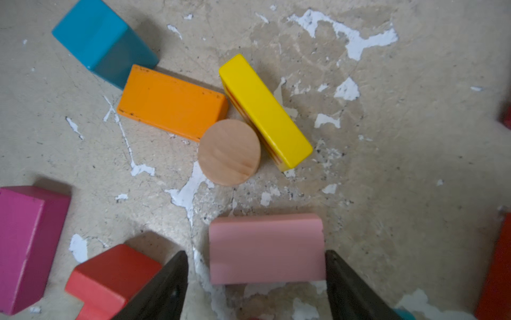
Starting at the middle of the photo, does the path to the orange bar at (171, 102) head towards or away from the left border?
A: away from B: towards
B: towards
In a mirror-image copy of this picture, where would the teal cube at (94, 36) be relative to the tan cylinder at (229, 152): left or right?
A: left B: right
B: right
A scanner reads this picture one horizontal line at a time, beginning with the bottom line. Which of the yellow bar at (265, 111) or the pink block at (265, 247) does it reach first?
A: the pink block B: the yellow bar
A: the pink block
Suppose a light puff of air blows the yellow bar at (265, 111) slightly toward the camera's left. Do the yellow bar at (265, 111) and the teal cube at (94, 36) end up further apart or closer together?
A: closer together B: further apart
A: closer together
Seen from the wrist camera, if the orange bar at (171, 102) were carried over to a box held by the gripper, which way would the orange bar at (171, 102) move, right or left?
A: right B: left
A: right
